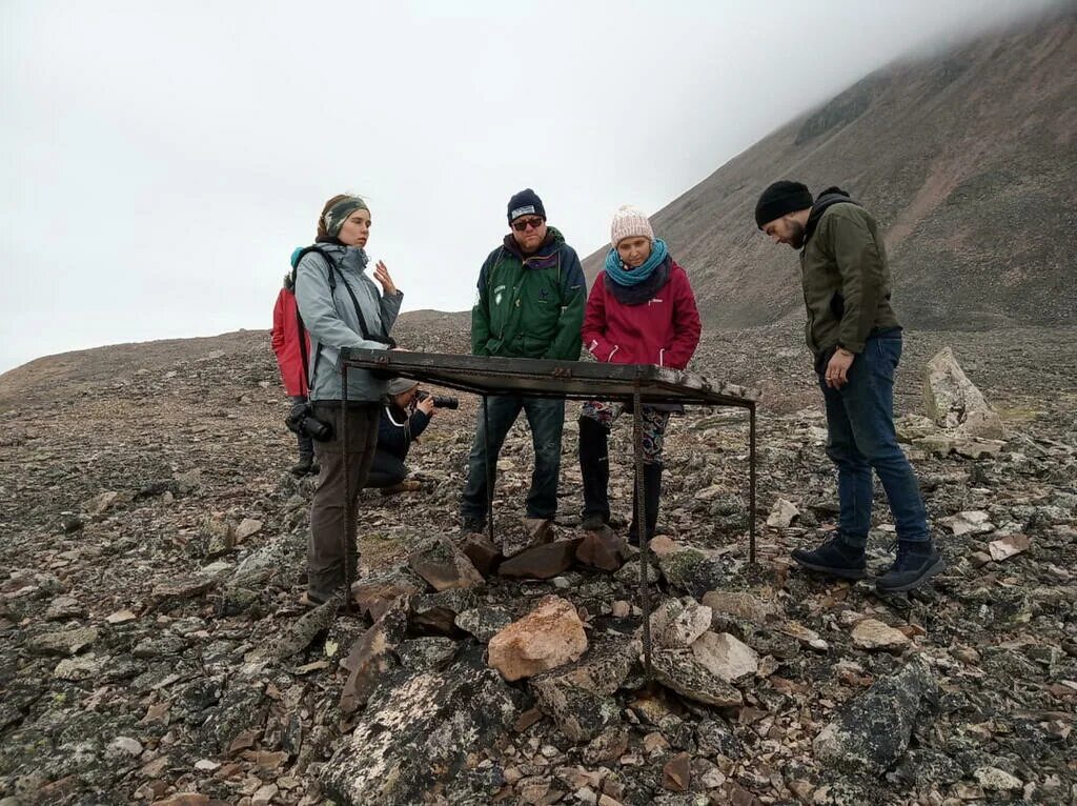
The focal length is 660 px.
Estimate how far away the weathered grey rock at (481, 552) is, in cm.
425.0
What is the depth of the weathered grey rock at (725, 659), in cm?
316.6
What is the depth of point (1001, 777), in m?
2.418
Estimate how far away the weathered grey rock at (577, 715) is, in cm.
281.8
